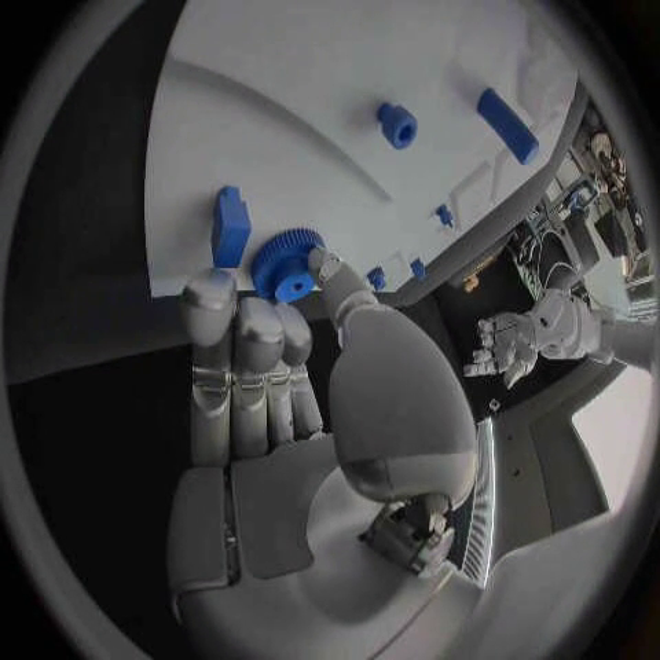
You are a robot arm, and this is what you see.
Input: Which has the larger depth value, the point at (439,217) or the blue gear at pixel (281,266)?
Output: My answer is the point at (439,217).
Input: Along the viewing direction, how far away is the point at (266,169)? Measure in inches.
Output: The camera is 2.9 in from the point at (266,169).
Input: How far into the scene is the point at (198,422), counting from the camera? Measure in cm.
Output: Close to 6.8 cm.
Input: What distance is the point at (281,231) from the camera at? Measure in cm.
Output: Close to 11.3 cm.
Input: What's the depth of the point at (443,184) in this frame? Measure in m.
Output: The point at (443,184) sits about 0.128 m away.
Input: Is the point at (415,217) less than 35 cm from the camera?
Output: yep
